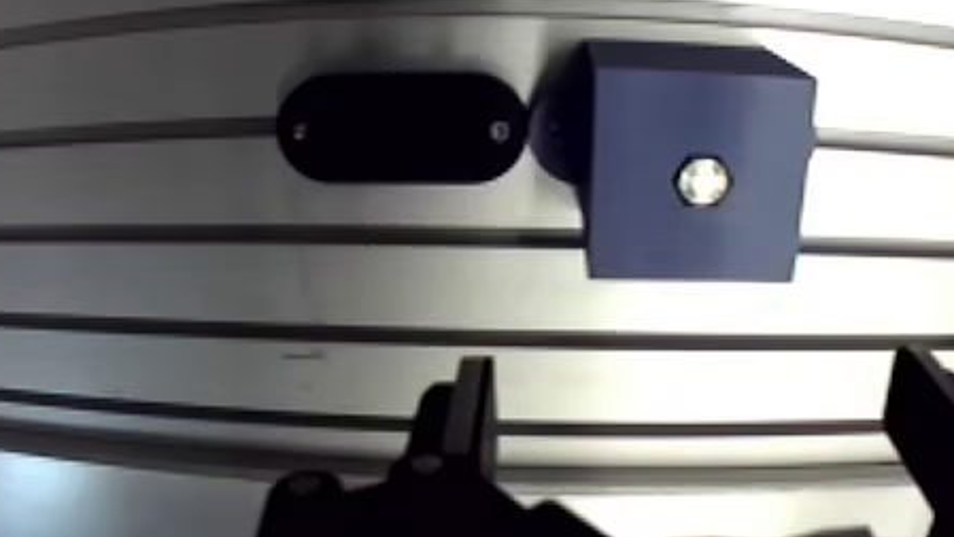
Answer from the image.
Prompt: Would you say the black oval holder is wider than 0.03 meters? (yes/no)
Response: Yes

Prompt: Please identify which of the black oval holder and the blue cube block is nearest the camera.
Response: The blue cube block.

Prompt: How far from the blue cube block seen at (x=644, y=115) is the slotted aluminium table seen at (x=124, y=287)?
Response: Just about 0.268 meters.

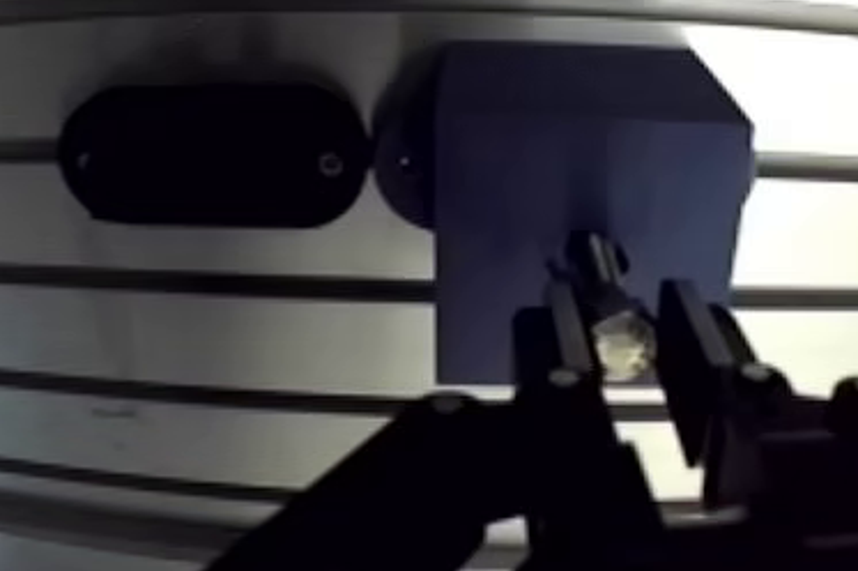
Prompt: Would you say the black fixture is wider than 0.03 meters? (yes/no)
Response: Yes

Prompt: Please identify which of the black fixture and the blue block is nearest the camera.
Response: The blue block.

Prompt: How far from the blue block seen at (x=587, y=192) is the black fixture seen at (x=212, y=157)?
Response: Just about 0.122 meters.

